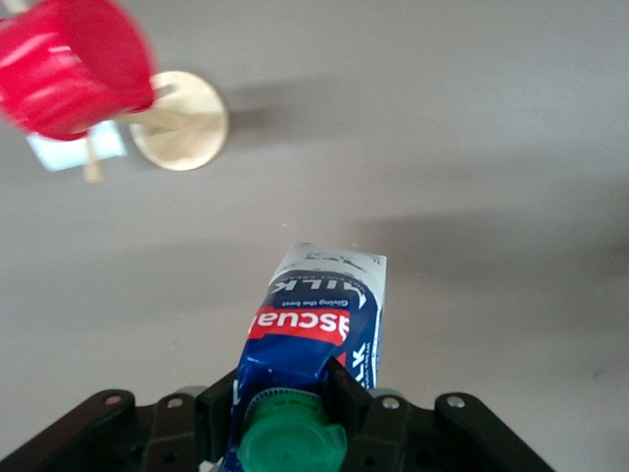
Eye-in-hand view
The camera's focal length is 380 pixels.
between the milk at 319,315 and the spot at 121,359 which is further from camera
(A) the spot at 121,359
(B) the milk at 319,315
(A)
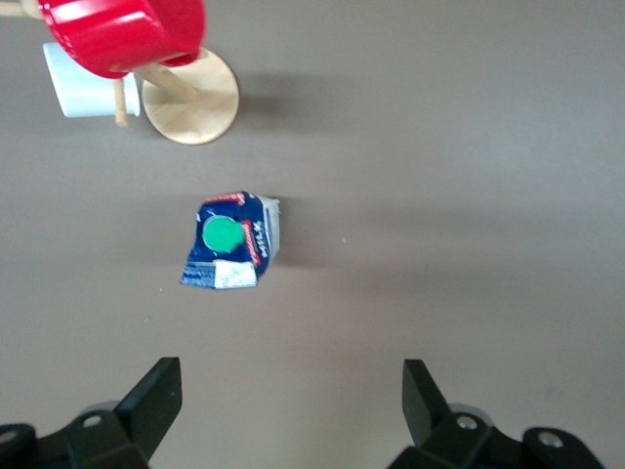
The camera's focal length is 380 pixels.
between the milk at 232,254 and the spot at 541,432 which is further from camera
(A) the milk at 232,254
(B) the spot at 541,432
(A)
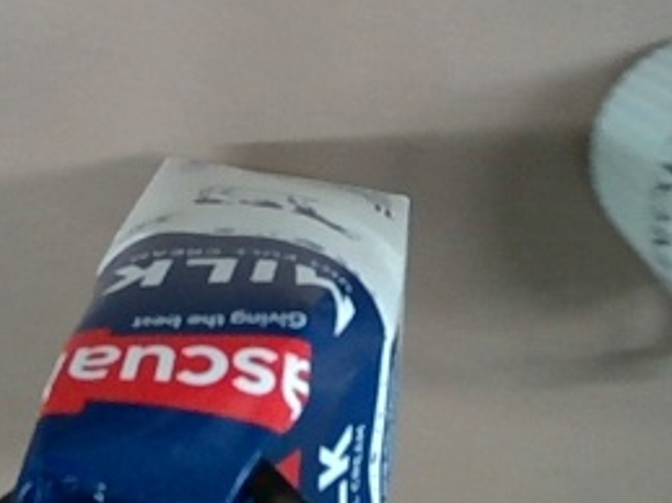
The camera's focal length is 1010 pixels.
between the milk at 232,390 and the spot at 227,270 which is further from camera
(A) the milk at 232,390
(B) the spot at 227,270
(B)
